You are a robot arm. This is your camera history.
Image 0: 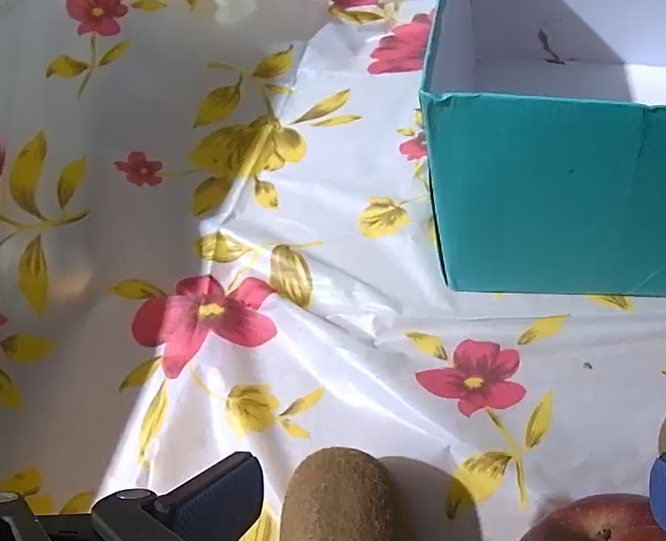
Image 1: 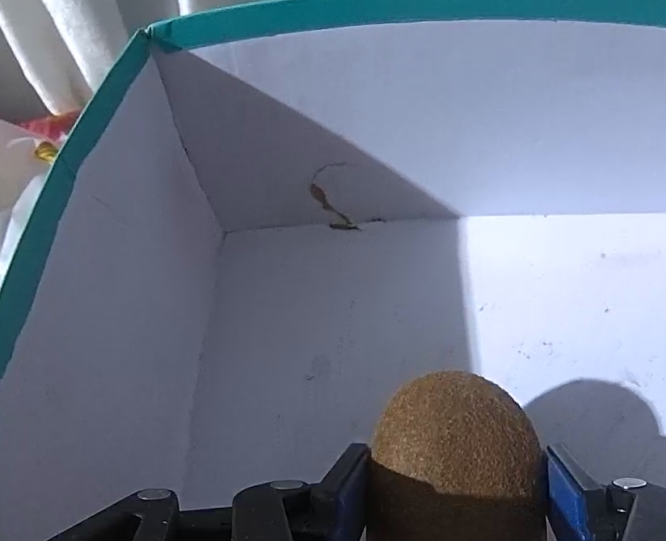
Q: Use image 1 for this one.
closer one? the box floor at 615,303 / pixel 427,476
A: Pixel 427,476
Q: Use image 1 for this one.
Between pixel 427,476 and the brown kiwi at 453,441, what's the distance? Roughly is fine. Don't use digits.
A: Ten millimetres
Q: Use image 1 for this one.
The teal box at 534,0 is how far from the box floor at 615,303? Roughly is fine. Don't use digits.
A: One hundred twenty millimetres
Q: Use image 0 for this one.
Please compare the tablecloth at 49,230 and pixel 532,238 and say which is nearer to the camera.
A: Pixel 532,238
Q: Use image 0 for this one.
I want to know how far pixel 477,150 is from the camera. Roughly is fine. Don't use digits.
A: Two hundred twelve millimetres
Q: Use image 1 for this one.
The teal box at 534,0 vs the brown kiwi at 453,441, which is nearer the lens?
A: The brown kiwi
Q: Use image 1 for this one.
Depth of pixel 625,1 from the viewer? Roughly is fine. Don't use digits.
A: One hundred sixty-six millimetres
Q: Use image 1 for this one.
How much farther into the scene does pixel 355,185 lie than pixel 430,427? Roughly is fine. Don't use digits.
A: One hundred fourteen millimetres
